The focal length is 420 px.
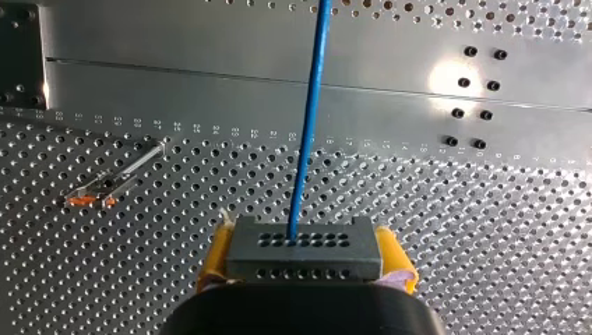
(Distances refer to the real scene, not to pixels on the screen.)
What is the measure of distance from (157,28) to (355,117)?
0.701ft

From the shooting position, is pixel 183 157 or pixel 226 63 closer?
pixel 226 63

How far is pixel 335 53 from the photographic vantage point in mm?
415

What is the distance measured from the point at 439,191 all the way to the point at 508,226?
3.64 inches

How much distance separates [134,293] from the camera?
49.5 centimetres

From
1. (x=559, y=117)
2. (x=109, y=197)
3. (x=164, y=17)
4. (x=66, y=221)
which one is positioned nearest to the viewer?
(x=109, y=197)

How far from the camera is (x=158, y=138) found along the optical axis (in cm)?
44.0

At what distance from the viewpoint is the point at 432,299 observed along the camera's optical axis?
502mm

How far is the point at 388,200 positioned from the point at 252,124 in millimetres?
170

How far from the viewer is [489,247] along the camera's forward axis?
482 millimetres

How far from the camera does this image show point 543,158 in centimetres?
45.0

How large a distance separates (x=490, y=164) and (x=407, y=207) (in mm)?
99

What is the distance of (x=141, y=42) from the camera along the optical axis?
41.1 cm

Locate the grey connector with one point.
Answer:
[303,249]

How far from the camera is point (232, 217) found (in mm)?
468

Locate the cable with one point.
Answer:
[307,140]

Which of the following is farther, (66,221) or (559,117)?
(66,221)

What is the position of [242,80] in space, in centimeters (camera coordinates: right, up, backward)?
(-5.6, 10.0, -42.3)

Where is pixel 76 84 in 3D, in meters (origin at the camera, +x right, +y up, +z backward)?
(-0.222, 0.095, -0.422)
